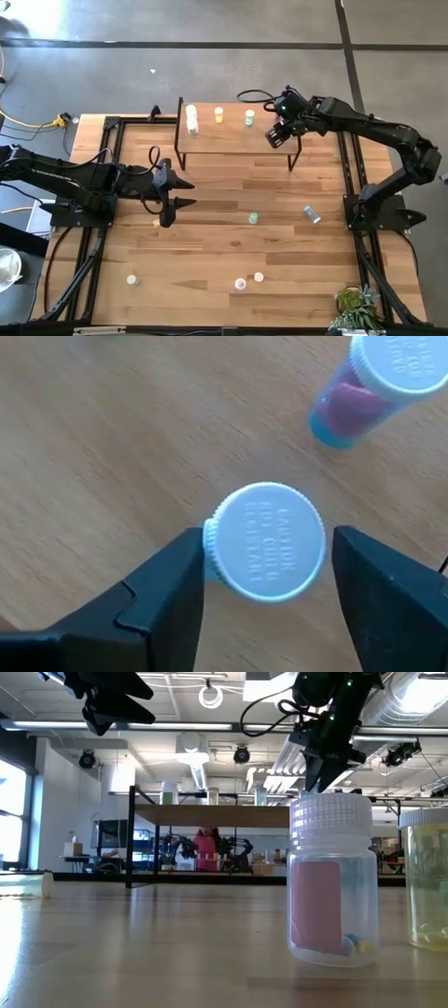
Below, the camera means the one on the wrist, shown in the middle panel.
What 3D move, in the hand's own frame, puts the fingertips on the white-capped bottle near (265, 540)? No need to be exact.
left 0 centimeters / up 1 centimeter / back 1 centimeter
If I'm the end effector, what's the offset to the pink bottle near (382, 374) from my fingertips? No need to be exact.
right 3 centimeters / up 4 centimeters / forward 1 centimeter
